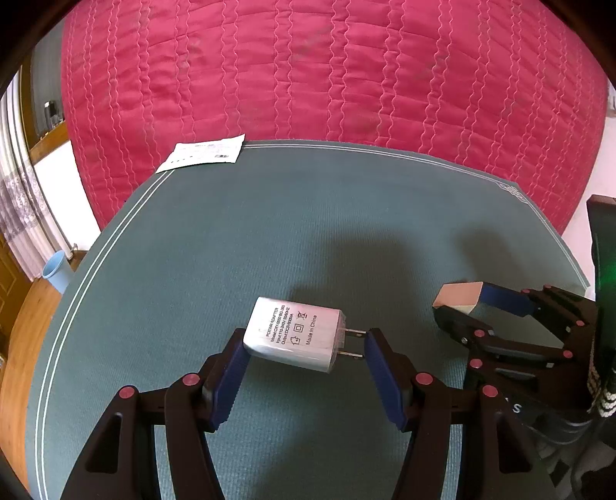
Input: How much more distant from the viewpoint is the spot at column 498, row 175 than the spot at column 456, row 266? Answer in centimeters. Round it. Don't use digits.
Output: twenty-three centimetres
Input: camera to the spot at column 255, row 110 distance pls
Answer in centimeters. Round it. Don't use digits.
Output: thirty-seven centimetres
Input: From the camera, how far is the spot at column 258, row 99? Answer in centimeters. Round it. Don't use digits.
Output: thirty-five centimetres
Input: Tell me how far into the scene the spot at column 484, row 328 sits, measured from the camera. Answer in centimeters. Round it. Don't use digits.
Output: eleven centimetres
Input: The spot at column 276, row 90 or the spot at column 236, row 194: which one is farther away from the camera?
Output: the spot at column 276, row 90
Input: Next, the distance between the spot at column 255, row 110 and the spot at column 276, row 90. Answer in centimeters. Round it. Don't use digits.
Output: six centimetres
